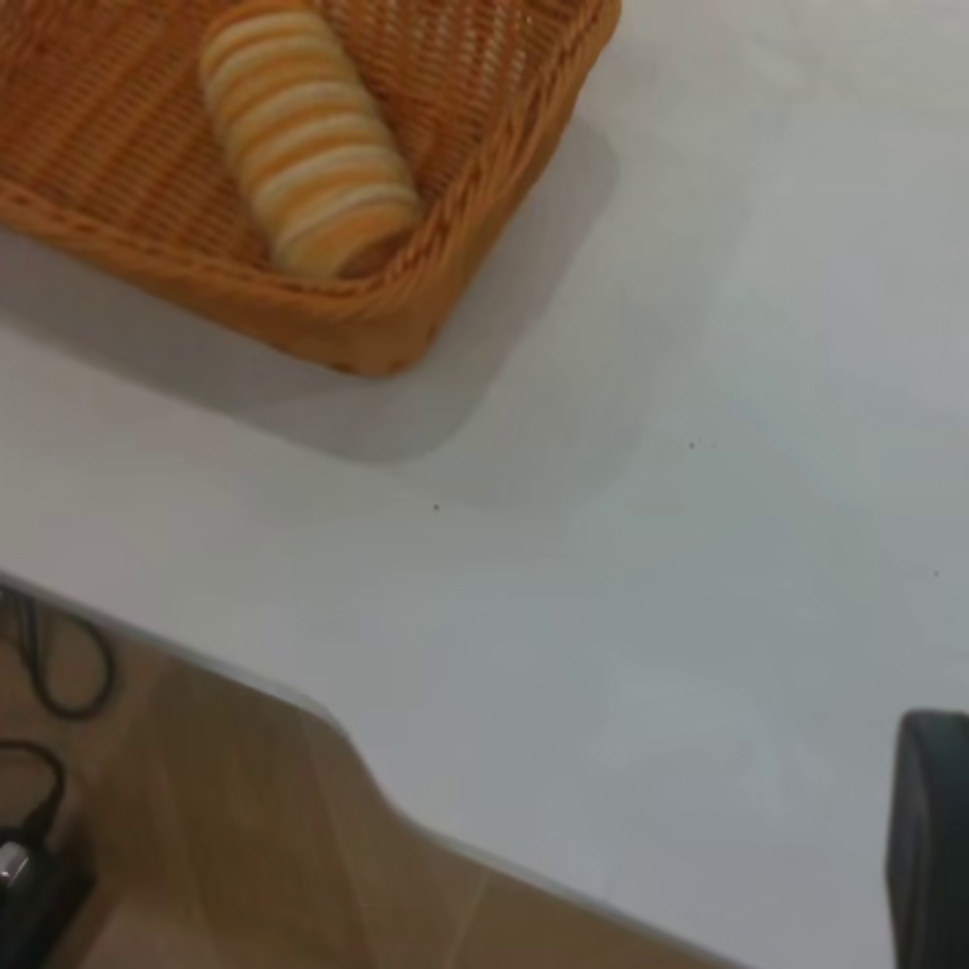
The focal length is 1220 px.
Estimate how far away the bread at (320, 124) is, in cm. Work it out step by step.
Actual size ≈ 6.4 cm
Edge pixels: (229, 168), (375, 99)
Apparent size = √((375 − 229)² + (168 − 99)²) = 161 px
Distance = focal length × actual size ÷ apparent size = 1220 × 6.4 ÷ 161 = 48.5 cm
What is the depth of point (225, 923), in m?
1.372
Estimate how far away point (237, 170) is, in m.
0.488
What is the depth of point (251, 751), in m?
1.464
